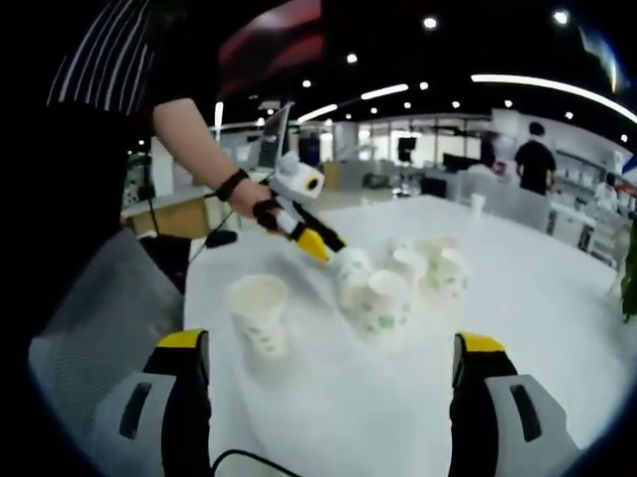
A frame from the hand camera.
How far is the small cup near (478, 204) located from the spot at (227, 120)? (Unit: cm) 592.9 cm
How far is the spot at (241, 390) located from the lone upright cup near (257, 313)? (Unit: cm) 9.7 cm
How far is the spot at (360, 142) located from the spot at (298, 186)? (Unit: cm) 558.6 cm
How far is the spot at (401, 169) located from the spot at (418, 230)? (Unit: cm) 471.2 cm
How far off is the lone upright cup near (257, 313) from whoever took this picture? (Unit: cm) 19.2 cm
Find the difference in distance from the camera, the spot at (360, 142) versus the small cup near (478, 204). (Unit: cm) 445.0 cm
Which sits further from the lens, the spot at (418, 230) or the spot at (307, 264)? the spot at (418, 230)
